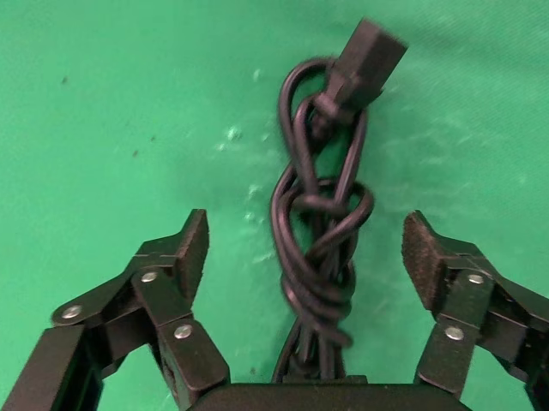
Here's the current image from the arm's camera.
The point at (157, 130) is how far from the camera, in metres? 0.167
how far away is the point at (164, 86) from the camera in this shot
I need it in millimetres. 164
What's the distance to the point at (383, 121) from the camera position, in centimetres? 15.8
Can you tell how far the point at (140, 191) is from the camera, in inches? 6.8
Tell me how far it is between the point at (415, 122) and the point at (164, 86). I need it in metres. 0.109
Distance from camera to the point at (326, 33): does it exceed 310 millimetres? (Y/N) N
